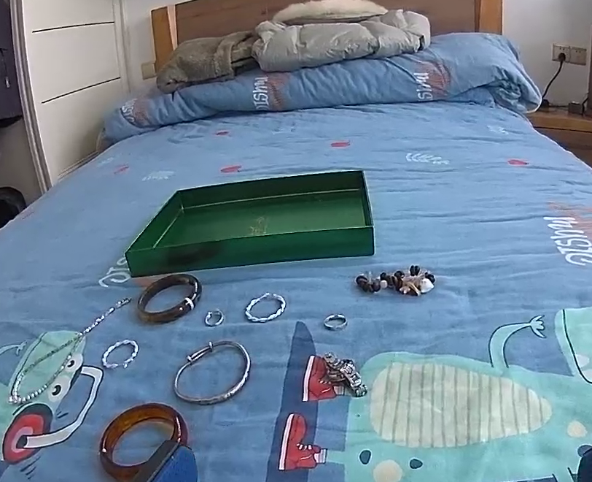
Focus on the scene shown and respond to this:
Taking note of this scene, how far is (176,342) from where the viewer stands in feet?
1.351

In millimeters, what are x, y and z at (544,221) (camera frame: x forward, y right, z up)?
(538, 328, 35)

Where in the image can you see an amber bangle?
[142,441]

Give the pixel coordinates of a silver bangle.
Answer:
[211,372]

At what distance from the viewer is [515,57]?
4.802ft

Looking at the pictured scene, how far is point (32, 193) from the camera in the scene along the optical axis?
1.644m

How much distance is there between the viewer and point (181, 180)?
89.9cm

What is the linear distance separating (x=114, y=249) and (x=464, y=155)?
2.188 feet

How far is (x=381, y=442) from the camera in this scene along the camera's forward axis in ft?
0.906

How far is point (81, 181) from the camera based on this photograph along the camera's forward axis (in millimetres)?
1110

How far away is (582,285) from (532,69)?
1.783 m

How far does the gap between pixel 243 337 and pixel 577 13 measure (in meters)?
2.106

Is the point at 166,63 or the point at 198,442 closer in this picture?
the point at 198,442

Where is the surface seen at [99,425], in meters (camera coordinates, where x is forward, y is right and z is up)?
(0.335, -0.175, -0.146)

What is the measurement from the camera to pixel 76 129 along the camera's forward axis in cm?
176.4

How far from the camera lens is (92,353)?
422 millimetres

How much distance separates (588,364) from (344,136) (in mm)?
860

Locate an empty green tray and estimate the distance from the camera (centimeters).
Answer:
[261,224], 61.9 centimeters

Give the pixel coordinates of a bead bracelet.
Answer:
[396,280]

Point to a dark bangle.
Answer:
(168, 297)

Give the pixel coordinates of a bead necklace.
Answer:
(49, 366)

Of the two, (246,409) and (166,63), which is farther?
(166,63)

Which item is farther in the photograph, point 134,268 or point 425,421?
point 134,268
